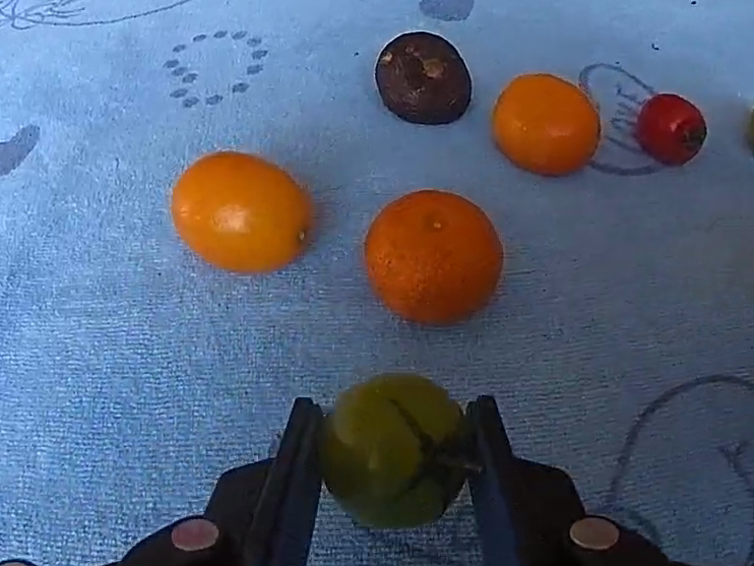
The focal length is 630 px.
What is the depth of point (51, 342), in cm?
17.5
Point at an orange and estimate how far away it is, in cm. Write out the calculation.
Position in the image: (431, 243)
Edge pixels: (365, 257), (502, 257)
Apparent span = 502 - 365 = 137 px
Real span: about 3.8 cm
Distance from the camera = focal length * real span / apparent span = 630 * 3.8 / 137 = 17.5 cm
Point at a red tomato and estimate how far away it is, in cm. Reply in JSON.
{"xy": [668, 124], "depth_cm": 22.5}
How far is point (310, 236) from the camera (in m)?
0.207
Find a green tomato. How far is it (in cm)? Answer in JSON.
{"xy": [391, 436], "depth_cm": 10.5}
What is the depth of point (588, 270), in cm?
20.0
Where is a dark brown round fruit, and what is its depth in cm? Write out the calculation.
Position in the image: (426, 82)
Edge pixels: (375, 78), (469, 78)
Apparent span = 469 - 375 = 94 px
Real span: about 3.9 cm
Distance from the camera = focal length * real span / apparent span = 630 * 3.9 / 94 = 26.1 cm
